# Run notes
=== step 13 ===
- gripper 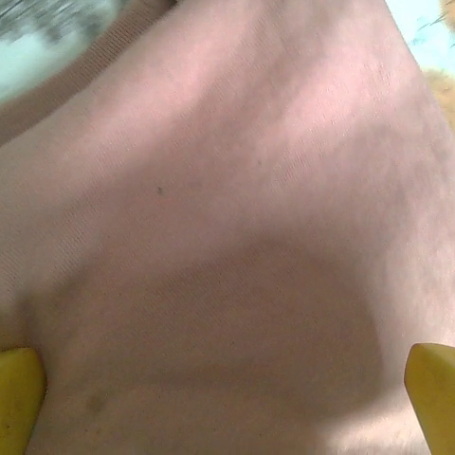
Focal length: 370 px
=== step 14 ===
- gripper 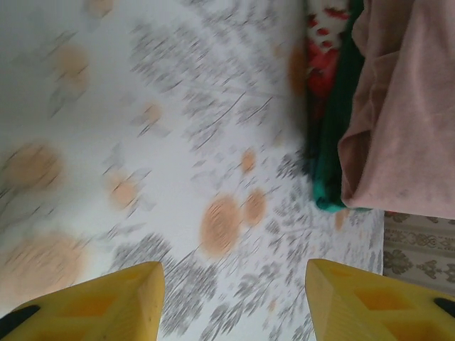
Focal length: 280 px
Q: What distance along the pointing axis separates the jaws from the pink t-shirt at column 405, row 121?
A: Roughly 11.9 cm
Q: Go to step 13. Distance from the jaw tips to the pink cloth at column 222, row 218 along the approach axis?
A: Roughly 3.2 cm
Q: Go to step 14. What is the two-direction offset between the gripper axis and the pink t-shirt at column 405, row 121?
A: 12.1 cm to the right, 1.9 cm up
